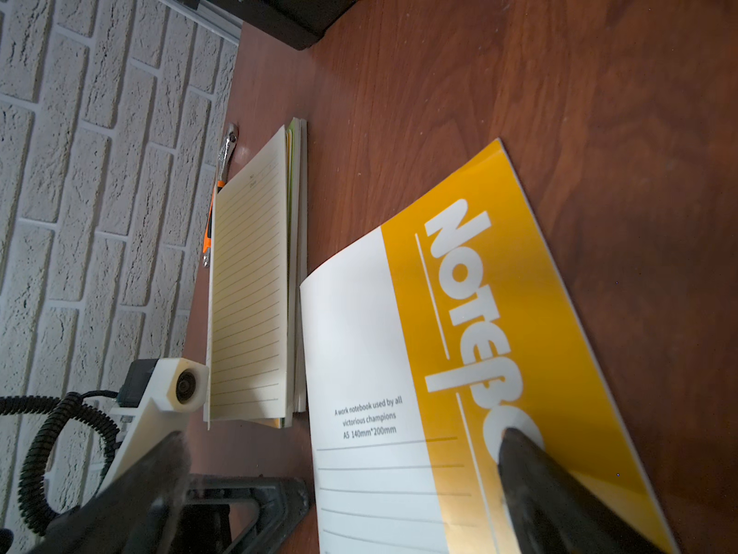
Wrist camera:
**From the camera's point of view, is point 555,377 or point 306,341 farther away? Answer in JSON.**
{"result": "point 306,341"}

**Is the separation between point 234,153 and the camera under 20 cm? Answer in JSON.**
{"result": false}

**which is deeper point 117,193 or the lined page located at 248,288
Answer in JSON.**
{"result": "point 117,193"}

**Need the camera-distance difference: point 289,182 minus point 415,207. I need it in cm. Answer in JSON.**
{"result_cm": 8.1}

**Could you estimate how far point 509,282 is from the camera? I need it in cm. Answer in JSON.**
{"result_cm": 10.9}

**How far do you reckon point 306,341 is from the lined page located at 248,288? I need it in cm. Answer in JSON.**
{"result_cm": 7.2}

